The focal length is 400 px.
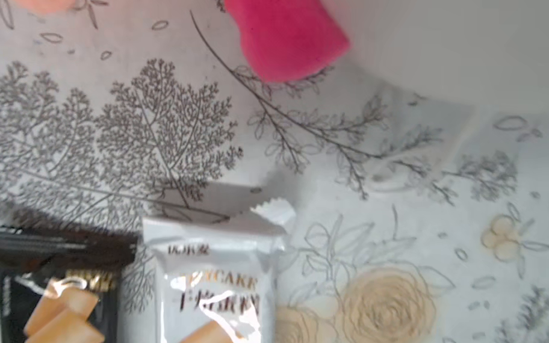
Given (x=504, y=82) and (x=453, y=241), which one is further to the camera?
(x=453, y=241)

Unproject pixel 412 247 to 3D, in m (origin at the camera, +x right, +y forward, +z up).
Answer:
(0.051, 0.165, -0.028)

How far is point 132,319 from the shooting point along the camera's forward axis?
5.94 inches

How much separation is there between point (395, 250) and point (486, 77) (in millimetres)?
77

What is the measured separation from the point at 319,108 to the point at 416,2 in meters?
0.062

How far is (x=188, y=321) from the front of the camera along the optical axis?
5.49 inches

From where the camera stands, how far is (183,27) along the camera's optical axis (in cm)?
14.0

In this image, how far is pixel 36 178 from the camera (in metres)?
0.138

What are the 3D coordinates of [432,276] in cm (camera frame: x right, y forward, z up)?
(5.9, 16.8, -3.9)

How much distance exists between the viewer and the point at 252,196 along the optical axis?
15.2 cm

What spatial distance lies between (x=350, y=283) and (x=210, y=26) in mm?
104

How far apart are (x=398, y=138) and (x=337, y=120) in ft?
0.076

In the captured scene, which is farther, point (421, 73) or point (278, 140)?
point (278, 140)

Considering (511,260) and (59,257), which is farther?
(511,260)

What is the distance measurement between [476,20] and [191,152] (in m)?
0.092

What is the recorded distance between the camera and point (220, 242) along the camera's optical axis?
138 mm

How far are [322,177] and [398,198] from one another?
30mm

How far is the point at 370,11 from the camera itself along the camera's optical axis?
0.321ft

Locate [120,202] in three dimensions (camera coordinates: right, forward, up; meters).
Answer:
(-0.058, 0.144, -0.011)

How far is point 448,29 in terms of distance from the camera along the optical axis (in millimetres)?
95

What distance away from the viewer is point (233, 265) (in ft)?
0.457

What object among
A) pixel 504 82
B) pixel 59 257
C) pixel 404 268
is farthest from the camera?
pixel 404 268

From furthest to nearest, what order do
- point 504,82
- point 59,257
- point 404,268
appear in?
point 404,268, point 59,257, point 504,82
